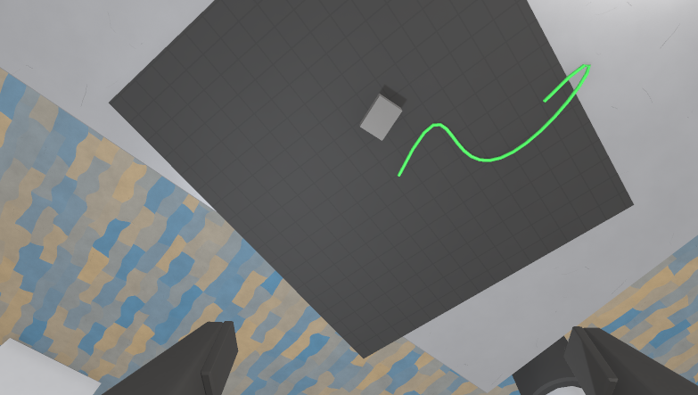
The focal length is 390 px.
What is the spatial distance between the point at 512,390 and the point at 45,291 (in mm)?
1641

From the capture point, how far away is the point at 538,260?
0.422m

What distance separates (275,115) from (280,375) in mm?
1291

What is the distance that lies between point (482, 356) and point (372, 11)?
40.6 centimetres

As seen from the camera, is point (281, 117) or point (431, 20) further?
point (281, 117)

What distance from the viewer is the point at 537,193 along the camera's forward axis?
0.391 m

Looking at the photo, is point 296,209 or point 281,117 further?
point 296,209

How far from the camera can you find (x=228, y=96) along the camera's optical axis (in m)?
0.363

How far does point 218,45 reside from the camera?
0.346 m

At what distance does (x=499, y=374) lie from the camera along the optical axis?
48.8cm

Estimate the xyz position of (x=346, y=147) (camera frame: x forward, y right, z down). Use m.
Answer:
(0.378, -0.002, -0.048)

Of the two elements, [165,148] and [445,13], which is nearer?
[445,13]

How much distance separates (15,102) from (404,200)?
1.175m

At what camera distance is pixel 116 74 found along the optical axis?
0.360 m

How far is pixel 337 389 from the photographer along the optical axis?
1.443 meters

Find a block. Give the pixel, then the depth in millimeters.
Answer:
(381, 117), 351 millimeters

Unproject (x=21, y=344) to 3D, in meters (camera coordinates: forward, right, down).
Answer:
(1.388, -1.131, 0.509)

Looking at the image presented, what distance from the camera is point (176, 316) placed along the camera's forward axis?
133.2 centimetres
